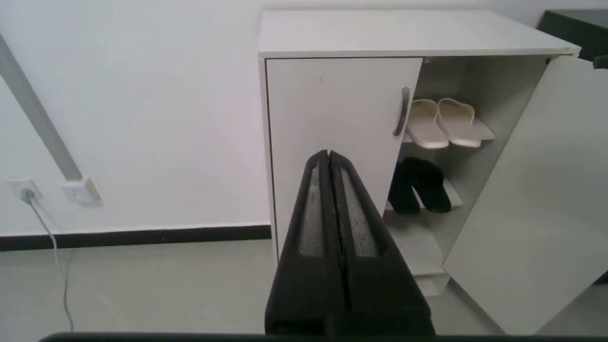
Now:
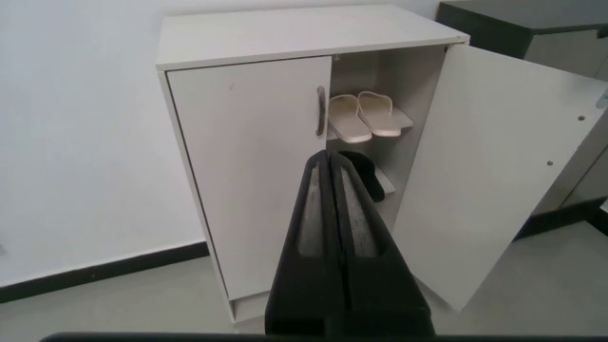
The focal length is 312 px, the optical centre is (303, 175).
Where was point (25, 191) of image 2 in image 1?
[123, 154]
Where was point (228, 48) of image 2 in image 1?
[323, 43]
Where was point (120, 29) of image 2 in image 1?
[222, 19]
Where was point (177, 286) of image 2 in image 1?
[232, 262]
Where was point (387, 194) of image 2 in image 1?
[453, 207]
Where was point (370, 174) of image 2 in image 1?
[439, 184]
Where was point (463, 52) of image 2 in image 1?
[568, 65]
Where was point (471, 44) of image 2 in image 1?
[581, 56]
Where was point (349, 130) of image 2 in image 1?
[425, 135]
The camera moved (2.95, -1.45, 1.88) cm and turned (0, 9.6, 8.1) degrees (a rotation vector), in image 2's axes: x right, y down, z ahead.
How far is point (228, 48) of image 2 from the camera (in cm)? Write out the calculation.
Match in image 1: (323, 43)
Lens distortion: small
With the camera's turn undone = (323, 43) rotated by (0, -9.6, -8.1) degrees = (252, 44)
Disparity in x = 252 - 228 = 24 px
Pixels from centre = 252 - 303 = -51 px
Depth = (focal length * move right - pixels from centre * move ahead) / disparity = (312 * 2.95 - (-51) * 1.88) / 24 = (920.4 - (-95.88)) / 24 = 1016.28 / 24 = 42.3 cm
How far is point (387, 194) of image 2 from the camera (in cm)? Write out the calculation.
Match in image 1: (453, 207)
Lens distortion: small
With the camera's turn undone = (453, 207) rotated by (0, -9.6, -8.1) degrees = (396, 188)
Disparity in x = 396 - 387 = 9 px, too small to triangulate
Depth ≈ 80.0 cm
